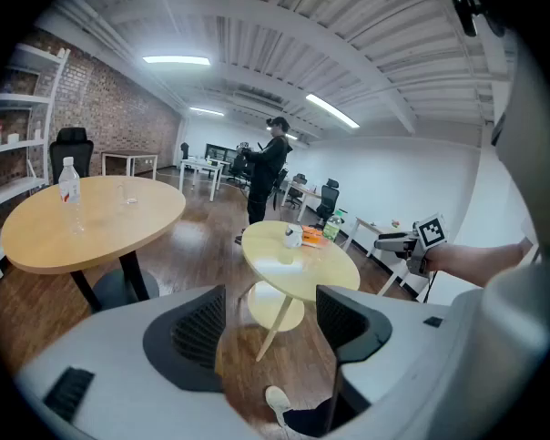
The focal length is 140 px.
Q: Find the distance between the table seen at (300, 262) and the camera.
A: Roughly 54.6 cm.
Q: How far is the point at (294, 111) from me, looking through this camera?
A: About 364.4 cm from the camera.
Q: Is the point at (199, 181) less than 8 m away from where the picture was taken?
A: yes
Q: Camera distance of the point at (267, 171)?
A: Looks like 146.1 cm.
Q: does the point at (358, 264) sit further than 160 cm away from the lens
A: yes
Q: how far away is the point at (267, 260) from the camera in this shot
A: 49.8 cm, roughly.
